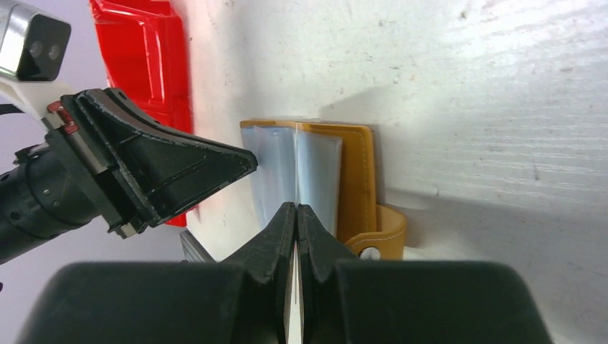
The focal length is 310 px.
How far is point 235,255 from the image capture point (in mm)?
84

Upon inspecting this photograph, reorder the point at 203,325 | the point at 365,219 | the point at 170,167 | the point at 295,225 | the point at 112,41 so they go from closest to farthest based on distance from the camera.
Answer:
the point at 203,325, the point at 295,225, the point at 365,219, the point at 170,167, the point at 112,41

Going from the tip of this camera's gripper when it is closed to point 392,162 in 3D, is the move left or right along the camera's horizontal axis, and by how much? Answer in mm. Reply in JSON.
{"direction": "right", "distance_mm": 47}

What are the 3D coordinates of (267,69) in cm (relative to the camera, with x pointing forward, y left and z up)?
(22.8, 2.5, 7.5)

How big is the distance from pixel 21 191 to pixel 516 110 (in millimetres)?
275

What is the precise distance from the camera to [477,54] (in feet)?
0.348

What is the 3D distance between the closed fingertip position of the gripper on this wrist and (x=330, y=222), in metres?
0.047

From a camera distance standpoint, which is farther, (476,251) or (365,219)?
(365,219)

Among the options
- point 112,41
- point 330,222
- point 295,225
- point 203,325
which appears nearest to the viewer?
point 203,325

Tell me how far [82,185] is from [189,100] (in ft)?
0.829

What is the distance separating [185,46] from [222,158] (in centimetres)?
21.9

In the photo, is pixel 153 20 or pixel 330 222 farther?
pixel 153 20

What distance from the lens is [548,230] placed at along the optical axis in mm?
102

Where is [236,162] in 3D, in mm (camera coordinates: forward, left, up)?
(238, 49, 7)

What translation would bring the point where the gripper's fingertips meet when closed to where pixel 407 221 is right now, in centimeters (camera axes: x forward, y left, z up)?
(0.3, -5.5, -0.6)

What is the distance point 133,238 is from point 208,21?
64.1cm

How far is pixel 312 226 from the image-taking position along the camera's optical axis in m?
0.109

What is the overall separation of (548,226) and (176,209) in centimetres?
21.4

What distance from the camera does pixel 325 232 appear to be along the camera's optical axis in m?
0.103

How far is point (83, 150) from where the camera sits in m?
0.195

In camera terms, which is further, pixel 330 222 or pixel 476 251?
pixel 330 222

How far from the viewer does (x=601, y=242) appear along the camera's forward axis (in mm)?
91

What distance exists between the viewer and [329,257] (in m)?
0.082

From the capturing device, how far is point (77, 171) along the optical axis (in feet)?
0.634

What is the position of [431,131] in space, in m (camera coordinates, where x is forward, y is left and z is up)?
(0.128, -0.054, 0.017)

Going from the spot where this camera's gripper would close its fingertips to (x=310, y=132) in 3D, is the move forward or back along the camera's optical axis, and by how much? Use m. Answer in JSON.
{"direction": "forward", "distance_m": 0.044}

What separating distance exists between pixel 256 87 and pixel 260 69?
1.7 cm
